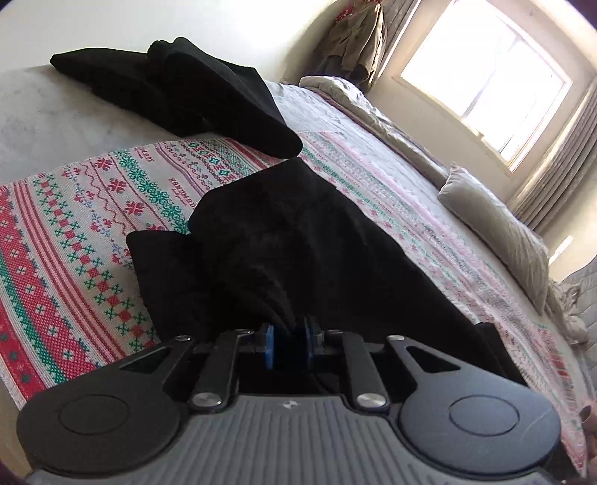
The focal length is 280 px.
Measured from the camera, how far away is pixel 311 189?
217 millimetres

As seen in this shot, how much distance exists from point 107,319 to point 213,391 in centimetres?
10.1

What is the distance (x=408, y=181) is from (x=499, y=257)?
1.512 feet

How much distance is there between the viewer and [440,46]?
5.479 feet

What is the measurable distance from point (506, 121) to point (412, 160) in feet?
6.112

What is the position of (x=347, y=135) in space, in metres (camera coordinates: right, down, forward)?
(0.177, -0.366, 0.782)

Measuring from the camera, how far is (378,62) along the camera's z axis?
181.8 centimetres

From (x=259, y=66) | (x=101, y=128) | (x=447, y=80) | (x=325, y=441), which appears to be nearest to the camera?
(x=325, y=441)

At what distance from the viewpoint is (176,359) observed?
76 millimetres

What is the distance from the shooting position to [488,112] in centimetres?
179.8

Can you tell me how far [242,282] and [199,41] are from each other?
1434mm

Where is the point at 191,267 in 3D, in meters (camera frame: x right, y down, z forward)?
(-0.061, 0.008, 0.164)

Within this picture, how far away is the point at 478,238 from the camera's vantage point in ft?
2.656

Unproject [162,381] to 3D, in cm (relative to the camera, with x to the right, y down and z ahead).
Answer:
(-3.4, 3.4, 6.3)

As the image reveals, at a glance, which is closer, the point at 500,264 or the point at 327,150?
the point at 327,150

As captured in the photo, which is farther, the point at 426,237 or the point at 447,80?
the point at 447,80

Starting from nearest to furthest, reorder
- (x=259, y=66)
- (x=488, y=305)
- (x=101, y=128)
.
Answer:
(x=101, y=128) → (x=488, y=305) → (x=259, y=66)

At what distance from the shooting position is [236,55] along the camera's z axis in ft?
4.282

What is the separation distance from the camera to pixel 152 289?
0.141 metres

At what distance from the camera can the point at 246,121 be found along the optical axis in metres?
0.322

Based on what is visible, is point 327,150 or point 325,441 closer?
point 325,441

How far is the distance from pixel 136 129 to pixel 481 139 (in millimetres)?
2672
